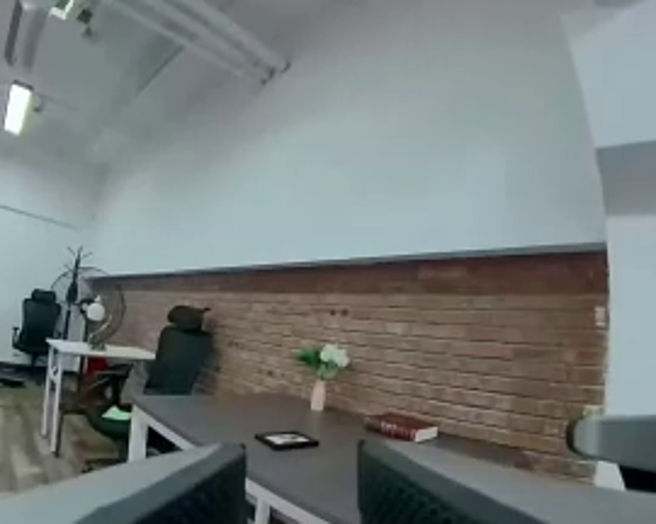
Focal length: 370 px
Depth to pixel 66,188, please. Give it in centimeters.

455.3 cm

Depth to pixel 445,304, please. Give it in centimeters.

142.4 cm

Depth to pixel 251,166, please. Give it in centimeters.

233.2 cm

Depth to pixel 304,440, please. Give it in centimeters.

103.6 cm

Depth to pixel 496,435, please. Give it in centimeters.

116.7 cm

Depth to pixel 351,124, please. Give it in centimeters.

180.8 cm

